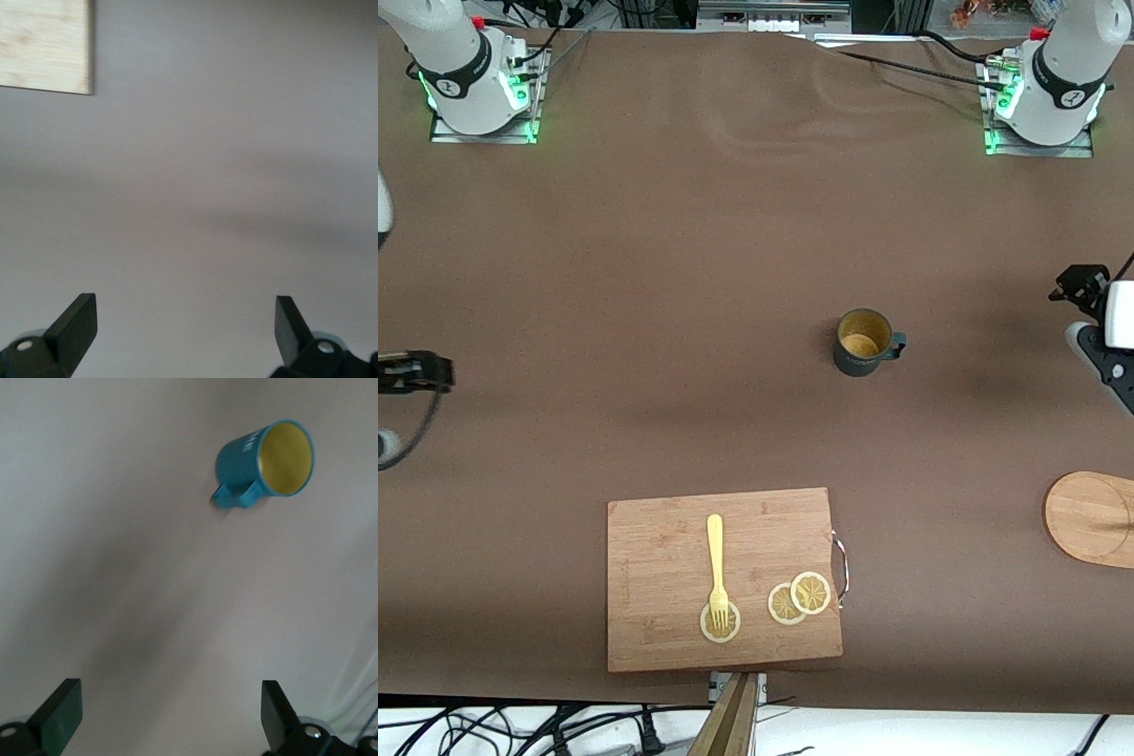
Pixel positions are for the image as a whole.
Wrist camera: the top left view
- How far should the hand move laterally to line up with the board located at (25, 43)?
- Best guess: 23.1 cm left.
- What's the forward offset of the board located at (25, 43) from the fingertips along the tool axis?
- Around 26.8 cm forward.
